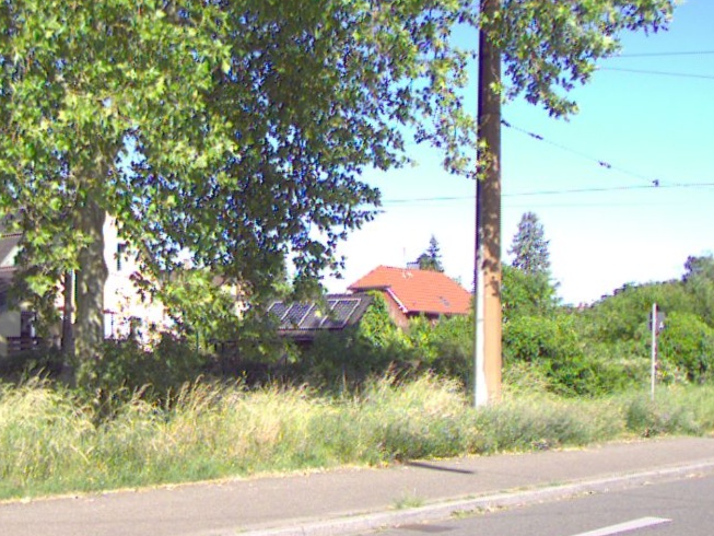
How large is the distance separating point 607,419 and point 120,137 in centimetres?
982

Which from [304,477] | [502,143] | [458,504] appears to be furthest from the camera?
[502,143]

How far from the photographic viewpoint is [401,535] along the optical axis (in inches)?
385

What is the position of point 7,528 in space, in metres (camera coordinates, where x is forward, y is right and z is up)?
(8.42, -2.81, -2.04)

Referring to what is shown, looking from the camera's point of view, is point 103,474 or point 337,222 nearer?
point 103,474

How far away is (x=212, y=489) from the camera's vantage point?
37.1 ft

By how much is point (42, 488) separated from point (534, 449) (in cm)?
927

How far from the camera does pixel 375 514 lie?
10.7 meters

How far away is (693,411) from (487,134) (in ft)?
22.2

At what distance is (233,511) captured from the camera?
10022 mm

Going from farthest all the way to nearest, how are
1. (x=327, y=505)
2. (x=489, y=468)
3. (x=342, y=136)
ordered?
1. (x=342, y=136)
2. (x=489, y=468)
3. (x=327, y=505)

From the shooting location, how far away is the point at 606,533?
1043 cm

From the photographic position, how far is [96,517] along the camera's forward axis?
922 cm

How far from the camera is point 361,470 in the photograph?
13547mm

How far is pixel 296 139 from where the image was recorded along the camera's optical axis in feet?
60.0

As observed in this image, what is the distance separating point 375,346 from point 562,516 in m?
26.9

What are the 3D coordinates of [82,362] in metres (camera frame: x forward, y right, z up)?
(15.51, -3.95, -1.30)

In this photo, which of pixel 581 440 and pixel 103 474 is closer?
pixel 103 474

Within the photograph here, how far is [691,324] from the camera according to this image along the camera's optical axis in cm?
3776

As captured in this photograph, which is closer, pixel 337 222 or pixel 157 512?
pixel 157 512

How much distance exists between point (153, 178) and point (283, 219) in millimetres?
7853

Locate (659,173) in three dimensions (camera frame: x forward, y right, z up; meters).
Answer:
(26.55, 6.33, 1.92)

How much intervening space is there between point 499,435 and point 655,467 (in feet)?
6.84
